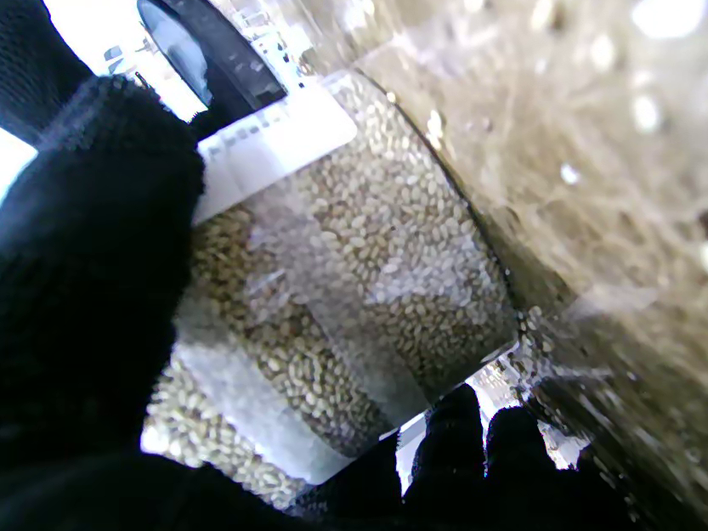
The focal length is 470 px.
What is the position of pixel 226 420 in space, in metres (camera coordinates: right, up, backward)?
(-0.021, -0.027, -0.084)

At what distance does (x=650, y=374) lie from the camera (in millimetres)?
57

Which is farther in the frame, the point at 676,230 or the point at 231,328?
the point at 231,328

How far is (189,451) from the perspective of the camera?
0.085m

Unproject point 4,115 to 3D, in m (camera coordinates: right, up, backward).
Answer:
(-0.130, 0.057, -0.195)

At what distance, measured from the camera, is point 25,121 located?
0.196m

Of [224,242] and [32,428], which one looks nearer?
[32,428]

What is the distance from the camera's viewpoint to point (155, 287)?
0.226 feet

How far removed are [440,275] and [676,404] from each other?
4.1cm

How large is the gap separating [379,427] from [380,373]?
0.042ft

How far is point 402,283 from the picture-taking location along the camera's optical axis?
0.264ft

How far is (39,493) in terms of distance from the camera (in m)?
0.050

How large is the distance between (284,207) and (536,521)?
7.0 centimetres

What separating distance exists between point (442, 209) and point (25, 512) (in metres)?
0.065

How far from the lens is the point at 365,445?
0.091 meters

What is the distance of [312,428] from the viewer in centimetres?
8.6

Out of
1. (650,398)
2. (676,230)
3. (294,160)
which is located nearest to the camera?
(676,230)

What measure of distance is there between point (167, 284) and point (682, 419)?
0.241ft

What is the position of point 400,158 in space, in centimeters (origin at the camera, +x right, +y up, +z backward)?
(0.8, 1.8, -8.0)

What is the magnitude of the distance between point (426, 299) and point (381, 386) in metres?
0.019

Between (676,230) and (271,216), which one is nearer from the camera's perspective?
(676,230)

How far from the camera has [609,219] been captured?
0.045m

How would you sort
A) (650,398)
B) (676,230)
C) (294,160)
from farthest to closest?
(294,160) > (650,398) > (676,230)
